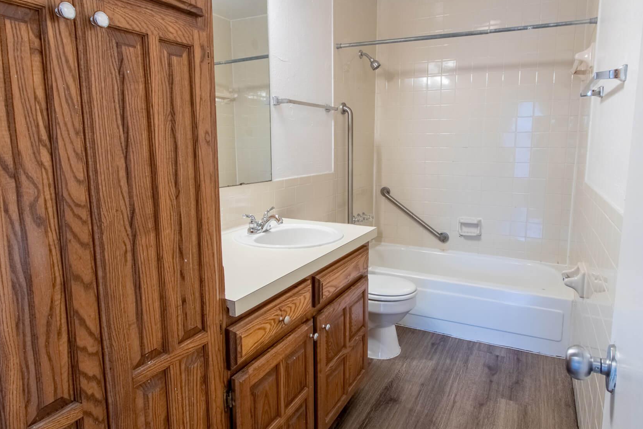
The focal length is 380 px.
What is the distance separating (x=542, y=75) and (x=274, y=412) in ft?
9.05

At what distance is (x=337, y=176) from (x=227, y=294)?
1739 mm

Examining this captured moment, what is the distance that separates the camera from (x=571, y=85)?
2566mm

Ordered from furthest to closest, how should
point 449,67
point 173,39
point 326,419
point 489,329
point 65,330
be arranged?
1. point 449,67
2. point 489,329
3. point 326,419
4. point 173,39
5. point 65,330

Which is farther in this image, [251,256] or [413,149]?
[413,149]

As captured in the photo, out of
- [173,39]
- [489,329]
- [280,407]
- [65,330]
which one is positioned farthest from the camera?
[489,329]

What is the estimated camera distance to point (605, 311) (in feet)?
3.92

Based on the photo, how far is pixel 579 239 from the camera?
6.91 ft

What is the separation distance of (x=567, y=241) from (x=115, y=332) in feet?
9.66

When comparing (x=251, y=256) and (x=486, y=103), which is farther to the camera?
(x=486, y=103)

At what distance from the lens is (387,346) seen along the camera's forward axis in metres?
2.37

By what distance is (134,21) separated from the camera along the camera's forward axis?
73 cm

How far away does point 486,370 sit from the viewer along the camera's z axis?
2.19 m

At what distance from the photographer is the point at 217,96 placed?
5.47 feet

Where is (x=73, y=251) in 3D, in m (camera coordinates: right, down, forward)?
(-0.42, 0.06, 0.68)

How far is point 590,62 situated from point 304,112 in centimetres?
162

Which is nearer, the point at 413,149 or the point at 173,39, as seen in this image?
the point at 173,39

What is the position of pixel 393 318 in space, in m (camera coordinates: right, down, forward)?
(0.43, 0.61, 2.28)

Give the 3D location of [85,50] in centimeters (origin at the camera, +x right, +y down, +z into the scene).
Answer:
(-40, -28, 65)

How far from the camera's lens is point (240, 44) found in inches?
69.5

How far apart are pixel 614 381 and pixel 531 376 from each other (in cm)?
171

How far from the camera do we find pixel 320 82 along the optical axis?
7.82ft

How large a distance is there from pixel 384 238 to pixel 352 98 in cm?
129
